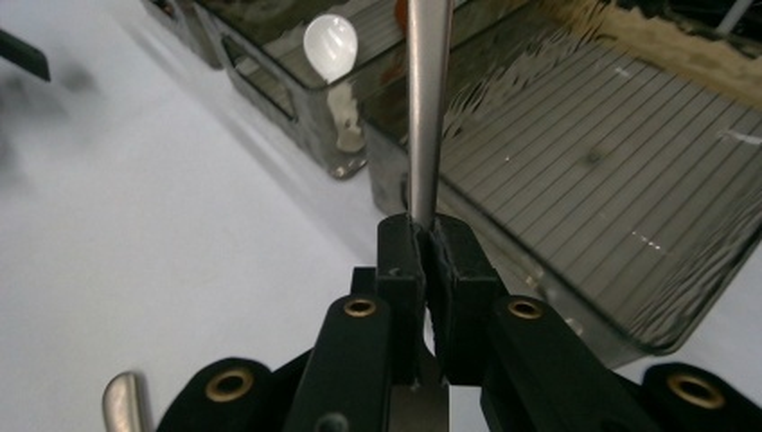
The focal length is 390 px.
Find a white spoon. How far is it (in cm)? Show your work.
Pixel: (329, 35)
Opposite edges: (308, 58), (354, 34)
Span in the image = sqrt((354 - 308)**2 + (58 - 34)**2) = 52 px
Real span ~ 4.3 cm
Distance from the camera = focal length * real span / span in the image = 390 * 4.3 / 52 = 32.2 cm
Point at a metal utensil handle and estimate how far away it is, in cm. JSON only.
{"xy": [435, 51], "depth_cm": 7.8}
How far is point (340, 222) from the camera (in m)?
0.24
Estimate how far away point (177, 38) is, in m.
0.37
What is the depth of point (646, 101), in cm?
27.9
